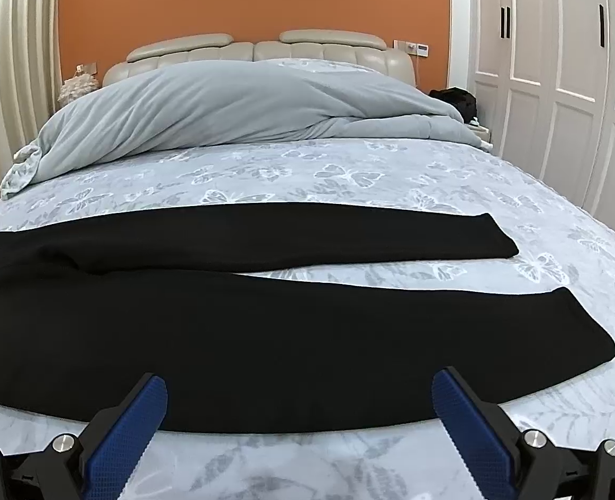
Figure out whether the point at column 407, row 265 or the point at column 285, row 344 is nearer the camera.
The point at column 285, row 344
Of the point at column 560, row 317 and the point at column 155, row 81, which lies nearer to the camera?
The point at column 560, row 317
Of the point at column 210, row 71 and the point at column 25, row 337, which sits deeper in the scene?
The point at column 210, row 71
What's the range from the camera to the point at column 80, row 155?
78.1 cm
Can you estimate how far the point at column 285, row 344 is from the point at column 560, row 317?
30.2 cm
